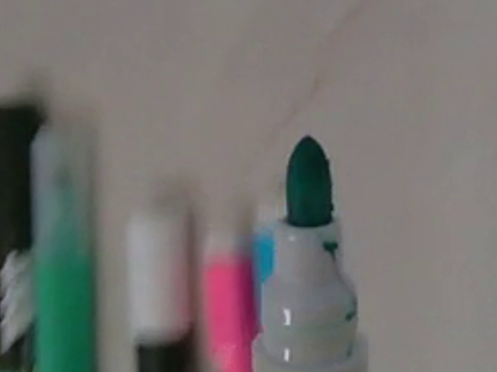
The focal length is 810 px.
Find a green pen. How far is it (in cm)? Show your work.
Location: (62, 246)
Endpoints: (38, 325), (93, 323)
Apparent size = √((93 − 38)² + (325 − 323)²) = 55 px
Real size ≈ 1.5 cm
Distance from the camera = focal length × real size ÷ apparent size = 810 × 1.5 ÷ 55 = 22.1 cm
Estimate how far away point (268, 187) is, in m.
0.202
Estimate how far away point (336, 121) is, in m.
0.193
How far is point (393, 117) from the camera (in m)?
0.185
